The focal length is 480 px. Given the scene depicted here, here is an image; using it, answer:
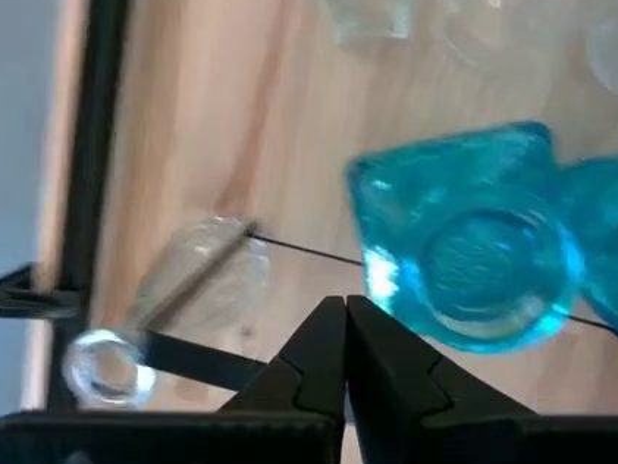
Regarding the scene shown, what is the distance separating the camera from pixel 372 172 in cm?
15.5

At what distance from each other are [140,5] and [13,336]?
1.406 m

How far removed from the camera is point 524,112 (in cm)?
23.1

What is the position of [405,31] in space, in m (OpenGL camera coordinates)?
(0.046, 0.096, -0.228)

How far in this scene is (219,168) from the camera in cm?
30.0

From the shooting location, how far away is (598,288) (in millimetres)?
165

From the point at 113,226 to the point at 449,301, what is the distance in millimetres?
251

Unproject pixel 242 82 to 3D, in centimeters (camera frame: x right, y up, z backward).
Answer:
(-4.0, 9.0, -28.7)

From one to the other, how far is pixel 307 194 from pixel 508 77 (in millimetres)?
113

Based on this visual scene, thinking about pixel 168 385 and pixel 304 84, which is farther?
pixel 168 385

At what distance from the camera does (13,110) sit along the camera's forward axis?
1.216 metres

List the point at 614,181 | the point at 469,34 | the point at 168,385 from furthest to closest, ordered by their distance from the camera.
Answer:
the point at 168,385 > the point at 469,34 > the point at 614,181

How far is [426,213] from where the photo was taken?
14.0 cm

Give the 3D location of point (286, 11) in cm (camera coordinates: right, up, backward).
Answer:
(-1.3, 12.7, -27.4)

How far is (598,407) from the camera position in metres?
0.305

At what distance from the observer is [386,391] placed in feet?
0.231

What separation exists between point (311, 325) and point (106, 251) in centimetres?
27.3

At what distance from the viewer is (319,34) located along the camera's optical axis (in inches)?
9.23

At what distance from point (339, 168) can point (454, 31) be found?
84 mm

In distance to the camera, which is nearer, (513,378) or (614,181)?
(614,181)

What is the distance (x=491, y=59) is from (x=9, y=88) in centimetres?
132.8

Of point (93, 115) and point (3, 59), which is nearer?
point (93, 115)

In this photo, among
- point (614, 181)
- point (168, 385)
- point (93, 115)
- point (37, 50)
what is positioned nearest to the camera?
point (614, 181)
